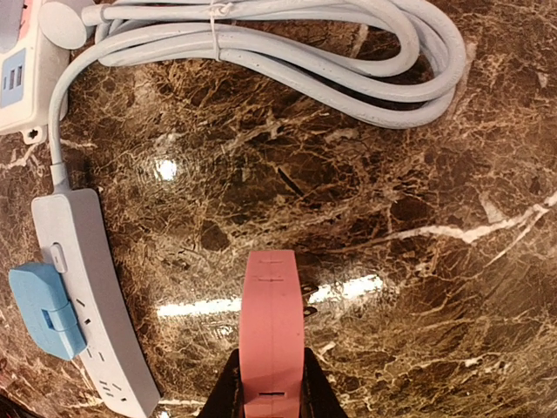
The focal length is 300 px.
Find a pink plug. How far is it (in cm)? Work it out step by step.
Position in the image: (272, 317)
Edges: (239, 333), (304, 333)
Apparent span = 304 - 239 = 65 px
Actual span ≈ 1.8 cm
Distance from the camera = focal length × actual span / apparent span = 300 × 1.8 / 65 = 8.3 cm
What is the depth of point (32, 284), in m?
0.14
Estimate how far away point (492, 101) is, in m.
0.11
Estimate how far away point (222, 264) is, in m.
0.15
